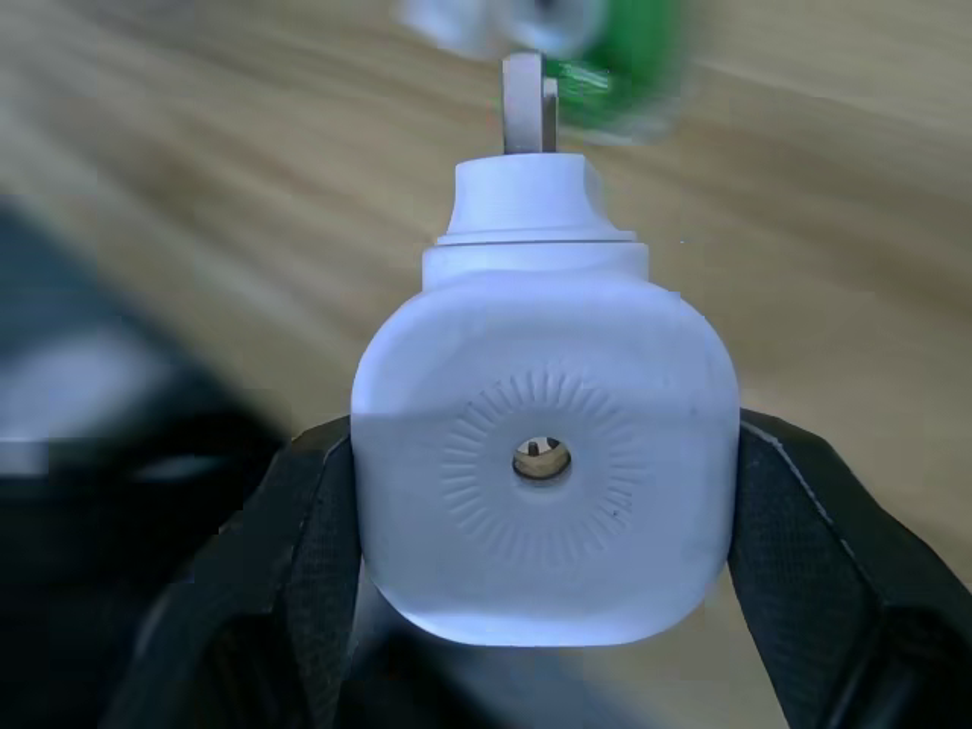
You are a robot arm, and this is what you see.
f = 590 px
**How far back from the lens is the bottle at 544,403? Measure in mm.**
83 millimeters

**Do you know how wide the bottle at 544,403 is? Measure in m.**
0.051 meters

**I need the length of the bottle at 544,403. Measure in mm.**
89 millimeters

